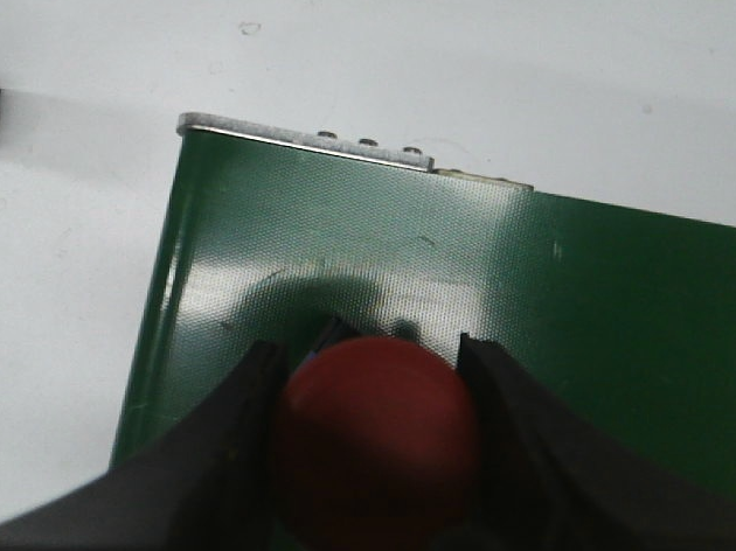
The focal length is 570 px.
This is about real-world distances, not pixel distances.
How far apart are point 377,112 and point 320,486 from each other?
0.599 feet

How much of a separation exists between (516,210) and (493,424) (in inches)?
3.63

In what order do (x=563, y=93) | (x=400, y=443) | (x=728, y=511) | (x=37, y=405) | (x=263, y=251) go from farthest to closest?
(x=563, y=93) > (x=37, y=405) > (x=263, y=251) > (x=400, y=443) > (x=728, y=511)

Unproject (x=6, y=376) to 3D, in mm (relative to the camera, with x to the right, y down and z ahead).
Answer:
(-144, 40, 232)

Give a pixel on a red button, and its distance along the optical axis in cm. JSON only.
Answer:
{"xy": [375, 444], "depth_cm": 10.3}

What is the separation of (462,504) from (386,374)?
2.6 centimetres

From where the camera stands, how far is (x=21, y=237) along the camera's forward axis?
23.6 centimetres

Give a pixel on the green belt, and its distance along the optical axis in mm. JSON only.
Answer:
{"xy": [578, 298], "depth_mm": 177}

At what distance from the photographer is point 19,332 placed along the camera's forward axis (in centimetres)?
23.4

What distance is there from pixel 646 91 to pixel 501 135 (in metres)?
0.070

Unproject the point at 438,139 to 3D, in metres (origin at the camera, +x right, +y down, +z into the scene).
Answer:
(0.031, -0.060, 0.250)

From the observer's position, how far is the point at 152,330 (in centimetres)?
17.2

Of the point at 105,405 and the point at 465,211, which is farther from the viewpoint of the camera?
the point at 105,405

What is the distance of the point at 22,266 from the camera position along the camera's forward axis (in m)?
0.236

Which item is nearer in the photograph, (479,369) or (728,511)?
(728,511)

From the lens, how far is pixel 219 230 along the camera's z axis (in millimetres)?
173

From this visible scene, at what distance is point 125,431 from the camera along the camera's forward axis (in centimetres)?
17.0

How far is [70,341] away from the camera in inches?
9.24

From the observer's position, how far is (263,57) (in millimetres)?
248
